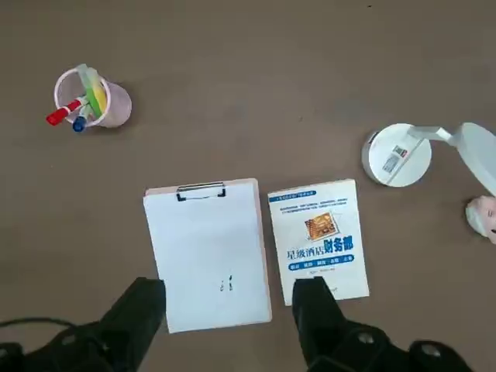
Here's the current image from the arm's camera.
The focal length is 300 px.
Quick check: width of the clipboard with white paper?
222 mm
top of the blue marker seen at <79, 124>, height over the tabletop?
132 mm
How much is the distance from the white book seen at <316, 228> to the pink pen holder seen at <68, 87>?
499 mm
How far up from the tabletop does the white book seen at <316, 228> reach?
18 mm
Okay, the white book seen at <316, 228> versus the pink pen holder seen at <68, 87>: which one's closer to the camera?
the pink pen holder
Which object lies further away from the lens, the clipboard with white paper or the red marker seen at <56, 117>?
the clipboard with white paper
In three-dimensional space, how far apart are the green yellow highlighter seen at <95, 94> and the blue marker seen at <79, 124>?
58 mm
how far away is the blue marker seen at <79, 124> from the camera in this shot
449 mm
